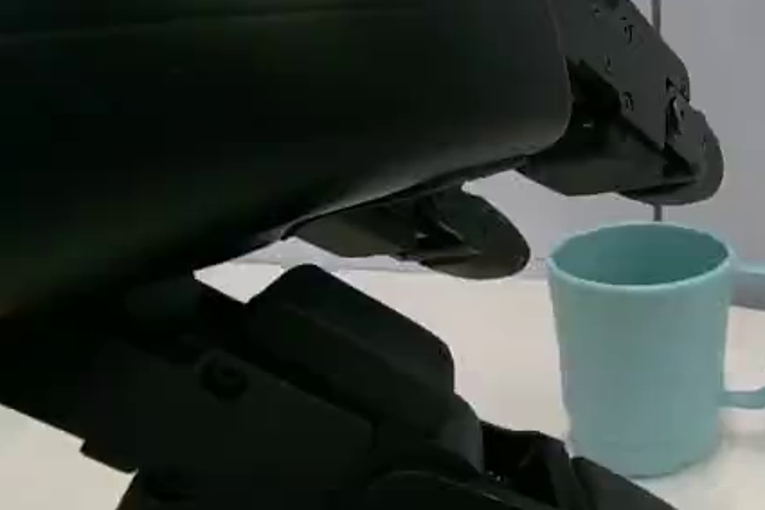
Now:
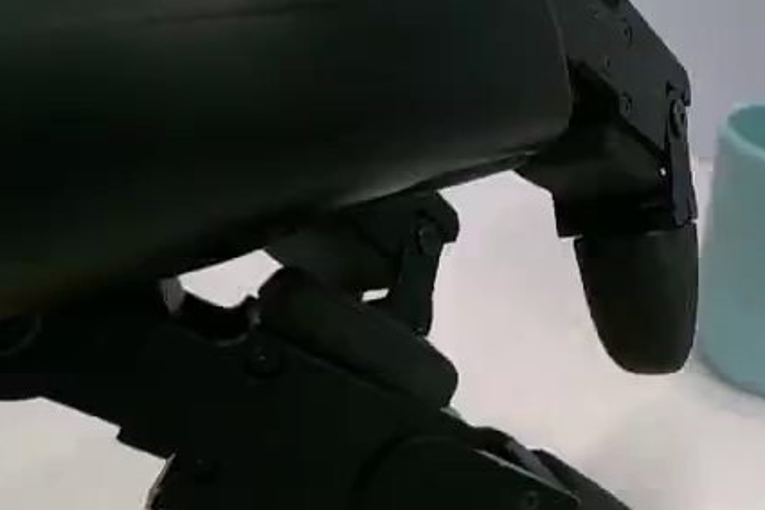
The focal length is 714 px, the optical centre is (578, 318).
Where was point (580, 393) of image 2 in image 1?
out of view
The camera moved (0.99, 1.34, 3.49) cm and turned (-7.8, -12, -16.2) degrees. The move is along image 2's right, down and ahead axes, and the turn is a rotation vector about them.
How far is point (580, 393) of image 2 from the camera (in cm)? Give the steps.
Same point in image 1: out of view, so can't triangulate
Estimated depth ≈ 27.9 cm
